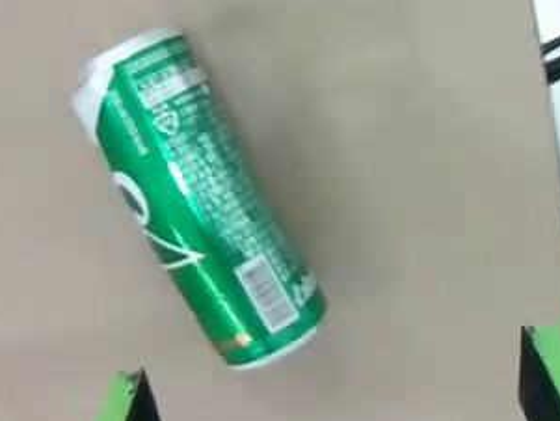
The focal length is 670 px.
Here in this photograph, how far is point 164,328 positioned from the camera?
30.1cm

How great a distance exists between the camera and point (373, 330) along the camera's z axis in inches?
12.08

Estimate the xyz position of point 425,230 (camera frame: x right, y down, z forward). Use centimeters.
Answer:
(6.5, 0.9, 29.9)

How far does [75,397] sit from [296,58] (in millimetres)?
188

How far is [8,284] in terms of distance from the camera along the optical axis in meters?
0.29

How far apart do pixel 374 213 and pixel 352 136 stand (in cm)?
3.5

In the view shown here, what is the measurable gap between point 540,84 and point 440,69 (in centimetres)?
4.9

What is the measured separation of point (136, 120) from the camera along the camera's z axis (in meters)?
0.24

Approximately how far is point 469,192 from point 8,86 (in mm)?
211

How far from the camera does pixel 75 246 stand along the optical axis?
0.29 m

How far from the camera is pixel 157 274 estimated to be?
0.971 feet

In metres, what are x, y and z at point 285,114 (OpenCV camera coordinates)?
(0.002, -0.041, 0.285)

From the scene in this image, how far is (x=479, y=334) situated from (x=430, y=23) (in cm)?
14.7

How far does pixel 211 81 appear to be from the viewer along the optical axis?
0.28 m

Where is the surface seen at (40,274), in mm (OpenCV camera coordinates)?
(-109, 30, 293)

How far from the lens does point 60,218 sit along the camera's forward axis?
0.947 feet

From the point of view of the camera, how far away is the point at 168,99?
24.2 centimetres

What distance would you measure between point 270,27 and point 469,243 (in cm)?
13.2
